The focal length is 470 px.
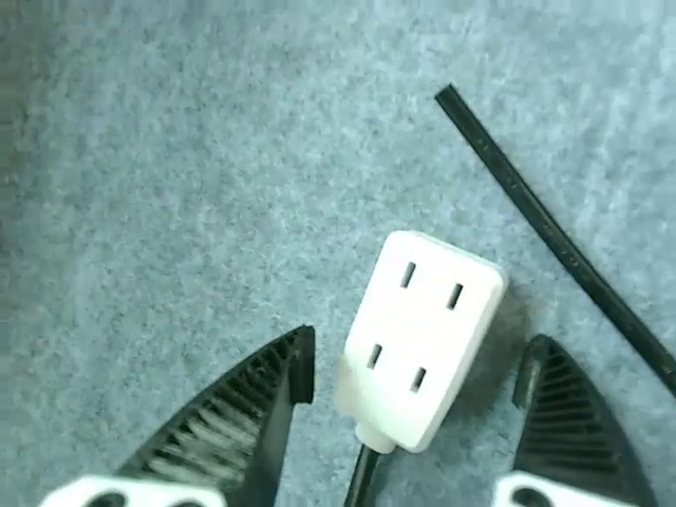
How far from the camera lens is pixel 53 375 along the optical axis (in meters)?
0.221

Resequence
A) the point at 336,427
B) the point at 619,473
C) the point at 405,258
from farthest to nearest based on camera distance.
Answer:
the point at 336,427
the point at 405,258
the point at 619,473

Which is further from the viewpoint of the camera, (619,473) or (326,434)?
(326,434)

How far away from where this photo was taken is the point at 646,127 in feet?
0.426

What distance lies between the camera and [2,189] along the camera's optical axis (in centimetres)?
23.7

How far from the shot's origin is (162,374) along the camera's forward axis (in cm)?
19.6

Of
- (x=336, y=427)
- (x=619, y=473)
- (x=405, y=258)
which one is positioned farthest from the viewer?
(x=336, y=427)

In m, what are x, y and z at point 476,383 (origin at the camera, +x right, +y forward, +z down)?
(0.038, 0.146, 0.040)

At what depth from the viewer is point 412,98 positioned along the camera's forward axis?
0.509 feet

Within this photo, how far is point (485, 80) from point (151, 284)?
150 millimetres

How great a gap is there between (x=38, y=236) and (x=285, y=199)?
0.135 m

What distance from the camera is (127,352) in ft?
0.668

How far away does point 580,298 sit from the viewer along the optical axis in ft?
0.444

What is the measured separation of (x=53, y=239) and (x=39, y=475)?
0.112 m

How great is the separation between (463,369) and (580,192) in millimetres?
61

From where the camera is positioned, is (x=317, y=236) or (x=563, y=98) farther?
(x=317, y=236)

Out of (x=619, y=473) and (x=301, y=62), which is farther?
(x=301, y=62)

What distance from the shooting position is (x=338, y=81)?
166 mm

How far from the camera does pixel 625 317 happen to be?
12.9 centimetres

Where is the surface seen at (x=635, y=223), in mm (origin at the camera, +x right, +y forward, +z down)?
(77, 130, -8)

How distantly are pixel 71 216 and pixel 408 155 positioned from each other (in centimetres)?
16.0

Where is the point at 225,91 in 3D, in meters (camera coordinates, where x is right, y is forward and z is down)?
(-0.049, 0.185, -0.063)

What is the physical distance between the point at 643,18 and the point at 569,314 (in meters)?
0.084
